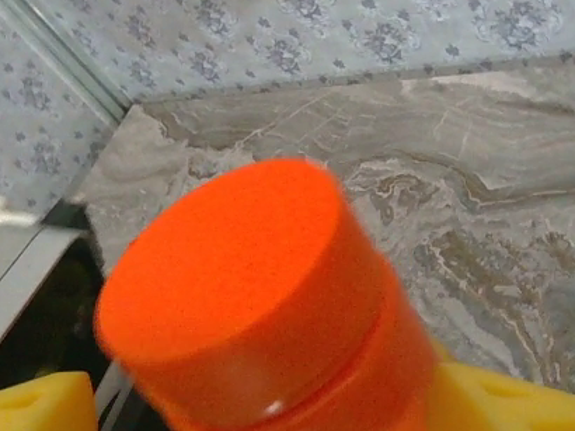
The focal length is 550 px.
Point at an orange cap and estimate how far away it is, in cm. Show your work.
Location: (244, 298)
Edges: (141, 389), (348, 205)
Size in the image = √((348 − 141)² + (389 − 205)²) = 277 px
Physical size ≈ 4.3 cm
Distance from the camera = focal length × physical size / size in the image = 550 × 4.3 / 277 = 8.5 cm
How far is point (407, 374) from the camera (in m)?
0.086
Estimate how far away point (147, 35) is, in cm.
65.4
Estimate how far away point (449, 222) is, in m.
0.404
